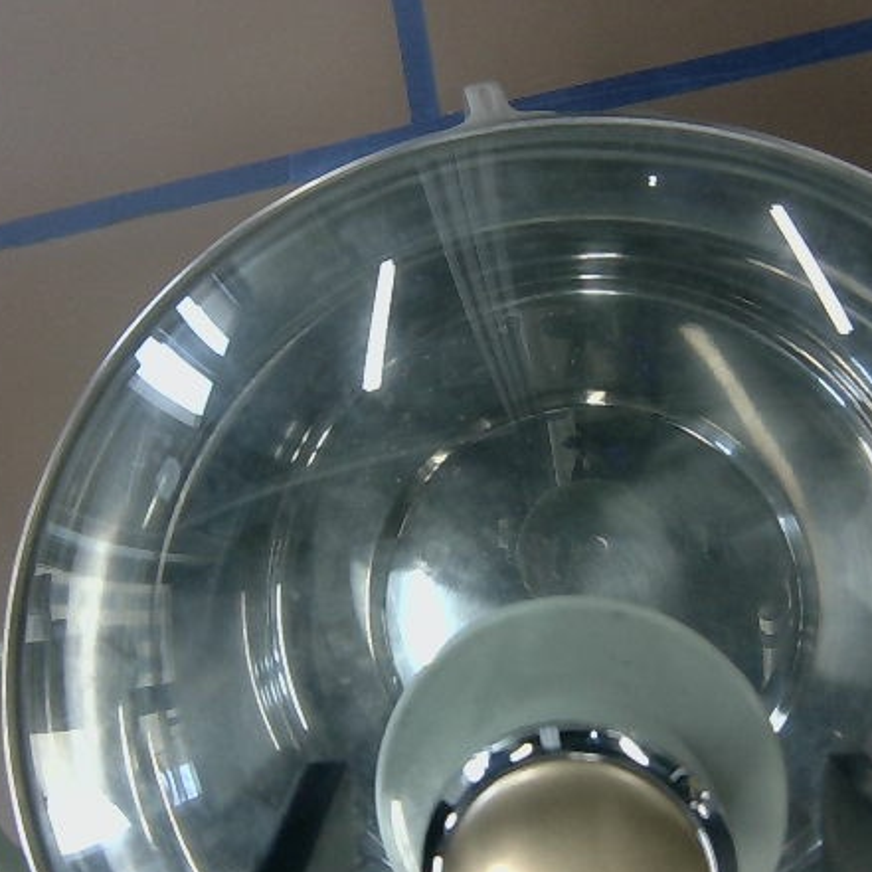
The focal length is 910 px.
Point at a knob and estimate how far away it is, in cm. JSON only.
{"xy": [588, 851], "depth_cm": 12.5}
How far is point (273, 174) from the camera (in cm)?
31.9
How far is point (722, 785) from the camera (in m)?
0.14
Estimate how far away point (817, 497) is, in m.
0.25
